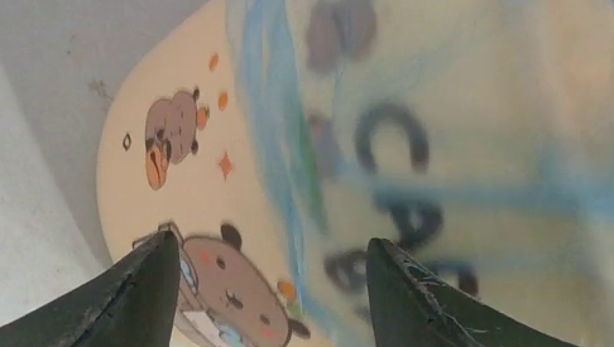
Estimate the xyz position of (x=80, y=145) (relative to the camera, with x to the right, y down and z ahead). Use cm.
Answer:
(-12.0, -1.5, 28.1)

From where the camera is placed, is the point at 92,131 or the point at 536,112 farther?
the point at 92,131

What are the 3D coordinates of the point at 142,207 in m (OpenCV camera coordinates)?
(-0.072, 0.015, 0.233)

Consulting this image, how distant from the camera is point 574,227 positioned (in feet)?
0.411

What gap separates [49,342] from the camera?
7.5cm

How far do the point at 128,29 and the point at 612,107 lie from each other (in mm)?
272

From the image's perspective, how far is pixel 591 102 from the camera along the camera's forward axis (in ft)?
0.386

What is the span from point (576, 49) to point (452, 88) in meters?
0.026

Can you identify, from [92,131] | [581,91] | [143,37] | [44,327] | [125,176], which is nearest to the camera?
[44,327]

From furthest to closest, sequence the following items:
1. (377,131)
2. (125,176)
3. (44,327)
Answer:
1. (125,176)
2. (377,131)
3. (44,327)

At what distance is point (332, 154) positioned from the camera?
0.151 metres

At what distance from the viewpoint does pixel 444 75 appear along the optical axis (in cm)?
12.8

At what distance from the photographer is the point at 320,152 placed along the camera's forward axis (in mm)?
153

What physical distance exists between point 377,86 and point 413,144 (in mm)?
17

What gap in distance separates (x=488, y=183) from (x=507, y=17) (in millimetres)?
38

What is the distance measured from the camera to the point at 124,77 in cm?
31.0

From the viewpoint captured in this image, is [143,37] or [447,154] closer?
[447,154]

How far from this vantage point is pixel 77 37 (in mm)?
292

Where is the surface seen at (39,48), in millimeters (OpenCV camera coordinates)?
(-139, -65, 274)

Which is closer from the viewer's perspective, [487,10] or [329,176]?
[487,10]

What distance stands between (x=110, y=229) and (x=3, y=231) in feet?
0.159

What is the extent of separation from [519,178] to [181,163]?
0.124 m

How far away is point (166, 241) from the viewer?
13.6cm
